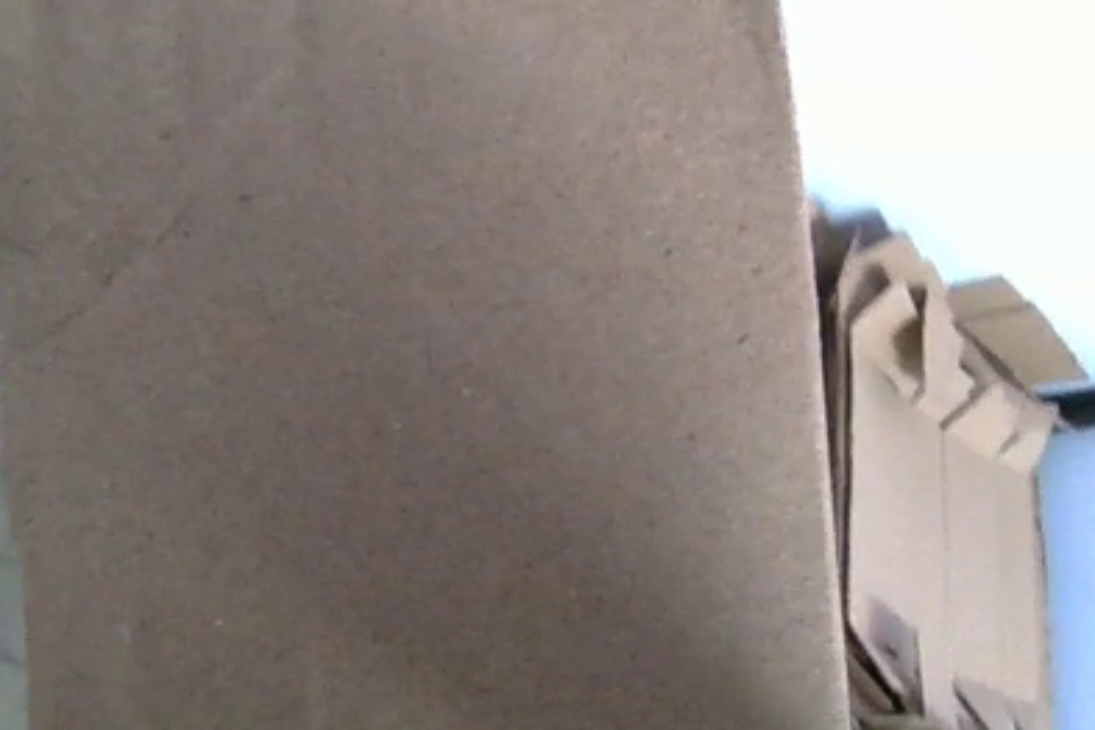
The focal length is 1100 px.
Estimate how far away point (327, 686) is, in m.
0.07
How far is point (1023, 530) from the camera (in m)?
0.83
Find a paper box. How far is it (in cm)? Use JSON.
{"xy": [419, 469], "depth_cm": 7.3}
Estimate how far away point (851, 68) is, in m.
0.49
